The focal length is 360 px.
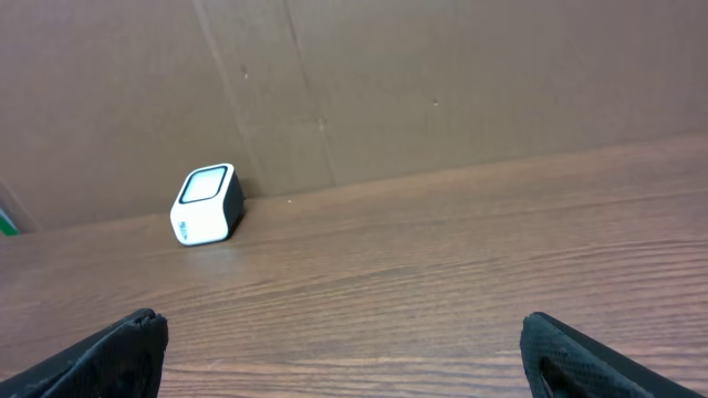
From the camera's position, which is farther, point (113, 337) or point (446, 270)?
point (446, 270)

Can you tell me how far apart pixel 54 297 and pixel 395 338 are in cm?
52.1

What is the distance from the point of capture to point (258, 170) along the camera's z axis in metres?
0.67

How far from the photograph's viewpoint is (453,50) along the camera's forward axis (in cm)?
52.8

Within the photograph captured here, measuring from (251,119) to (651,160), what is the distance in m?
0.61

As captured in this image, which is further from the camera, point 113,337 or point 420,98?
point 420,98

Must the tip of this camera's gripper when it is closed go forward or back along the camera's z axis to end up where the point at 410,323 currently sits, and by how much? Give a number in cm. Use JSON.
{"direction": "forward", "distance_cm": 23.3}

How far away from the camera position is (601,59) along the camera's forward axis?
503mm

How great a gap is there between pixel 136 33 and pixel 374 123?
427mm

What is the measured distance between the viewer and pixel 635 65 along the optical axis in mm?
500

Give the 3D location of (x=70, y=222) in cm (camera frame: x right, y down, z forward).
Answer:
(-65.2, 5.9, 82.5)

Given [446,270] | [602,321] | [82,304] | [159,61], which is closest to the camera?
[602,321]

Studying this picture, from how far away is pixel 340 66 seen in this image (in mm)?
565

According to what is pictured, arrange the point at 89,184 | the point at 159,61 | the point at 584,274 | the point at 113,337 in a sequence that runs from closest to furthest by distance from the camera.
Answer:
the point at 113,337 < the point at 584,274 < the point at 159,61 < the point at 89,184

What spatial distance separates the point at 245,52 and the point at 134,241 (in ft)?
1.28

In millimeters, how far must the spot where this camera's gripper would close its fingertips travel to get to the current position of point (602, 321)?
283

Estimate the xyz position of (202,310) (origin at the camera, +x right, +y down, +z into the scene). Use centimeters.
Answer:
(-17.2, 13.1, 41.6)

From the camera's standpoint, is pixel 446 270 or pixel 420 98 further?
pixel 420 98

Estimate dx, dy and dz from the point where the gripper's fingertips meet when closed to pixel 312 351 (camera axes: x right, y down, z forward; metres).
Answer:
(-0.035, 0.105, 0.230)

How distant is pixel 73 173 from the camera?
0.76m

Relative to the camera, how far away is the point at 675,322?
0.27 m

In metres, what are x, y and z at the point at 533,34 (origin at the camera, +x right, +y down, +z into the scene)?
(0.259, -0.230, 0.503)

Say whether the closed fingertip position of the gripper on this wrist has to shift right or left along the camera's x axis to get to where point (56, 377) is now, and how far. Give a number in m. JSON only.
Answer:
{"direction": "left", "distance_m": 0.050}

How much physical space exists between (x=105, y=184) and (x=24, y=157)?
18.8 cm

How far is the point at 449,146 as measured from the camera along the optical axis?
23.38 inches

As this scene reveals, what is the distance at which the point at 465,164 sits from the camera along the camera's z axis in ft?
1.98

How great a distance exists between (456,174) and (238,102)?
39.0cm
